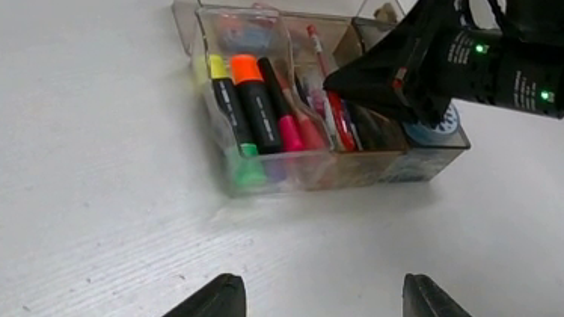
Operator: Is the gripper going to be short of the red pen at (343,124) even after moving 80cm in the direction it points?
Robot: Nope.
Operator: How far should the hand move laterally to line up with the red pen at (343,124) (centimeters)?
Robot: 0.5cm right.
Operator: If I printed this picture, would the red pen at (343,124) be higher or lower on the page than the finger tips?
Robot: Higher.
